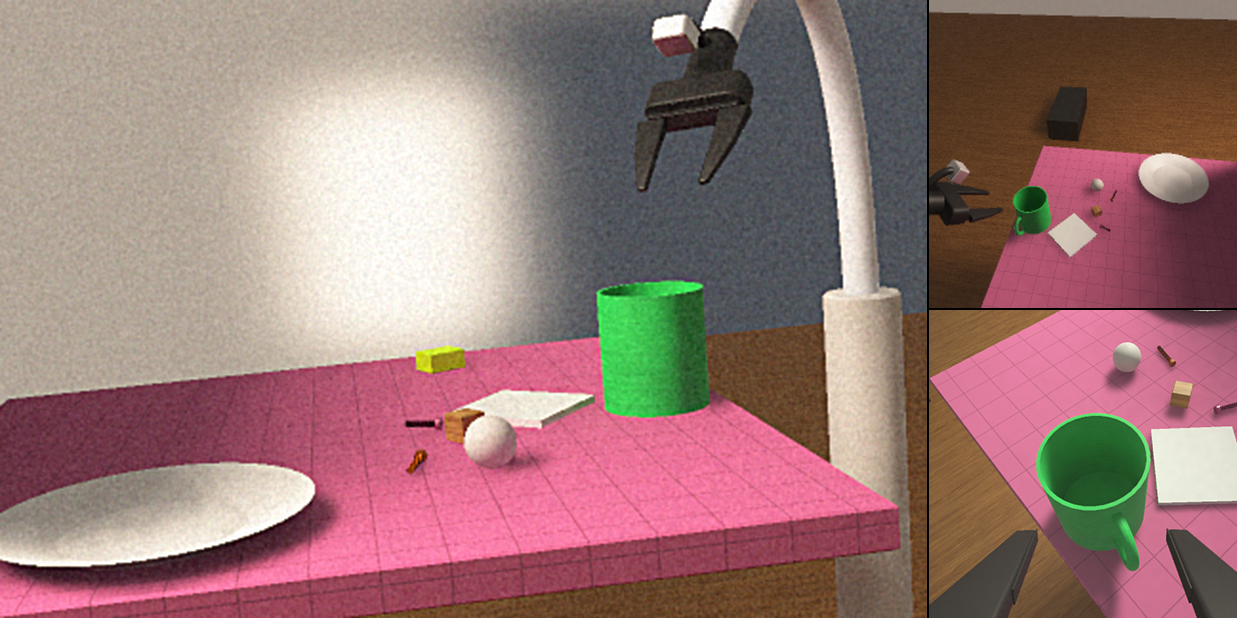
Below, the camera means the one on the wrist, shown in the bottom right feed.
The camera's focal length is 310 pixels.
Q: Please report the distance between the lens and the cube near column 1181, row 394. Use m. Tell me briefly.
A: 0.376 metres, roughly.
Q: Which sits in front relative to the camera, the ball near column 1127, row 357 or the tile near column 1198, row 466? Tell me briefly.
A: The tile is closer.
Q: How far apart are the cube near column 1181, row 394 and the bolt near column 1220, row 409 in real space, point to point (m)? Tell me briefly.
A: Straight line: 0.051 metres.
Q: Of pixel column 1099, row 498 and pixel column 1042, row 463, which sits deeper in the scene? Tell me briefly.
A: It's pixel column 1099, row 498.
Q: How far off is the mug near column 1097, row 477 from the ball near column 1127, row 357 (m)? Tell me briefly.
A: It comes to 0.173 metres.
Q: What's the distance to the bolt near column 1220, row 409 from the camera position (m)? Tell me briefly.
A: 0.373 metres, roughly.
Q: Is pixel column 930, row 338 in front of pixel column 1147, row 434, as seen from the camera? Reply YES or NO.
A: NO
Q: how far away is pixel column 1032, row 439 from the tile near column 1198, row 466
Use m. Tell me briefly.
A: I get 0.204 metres.
